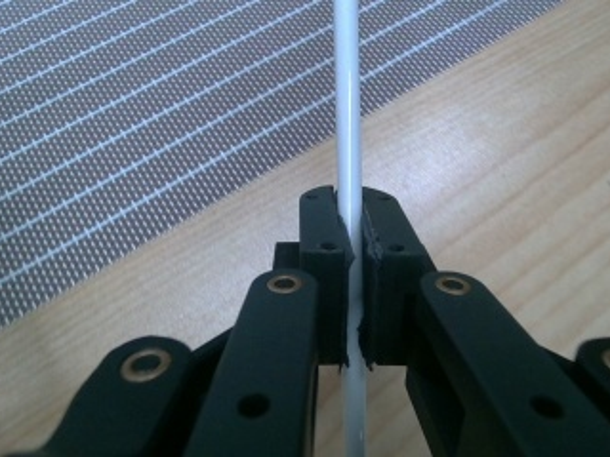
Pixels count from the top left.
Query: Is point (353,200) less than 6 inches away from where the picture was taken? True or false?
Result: true
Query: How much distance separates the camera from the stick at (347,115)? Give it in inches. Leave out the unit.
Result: 3.6
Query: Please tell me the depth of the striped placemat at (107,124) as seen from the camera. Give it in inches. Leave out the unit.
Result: 5.5
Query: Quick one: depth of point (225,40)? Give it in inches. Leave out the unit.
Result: 5.9
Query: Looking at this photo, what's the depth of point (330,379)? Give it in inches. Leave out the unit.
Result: 4.1
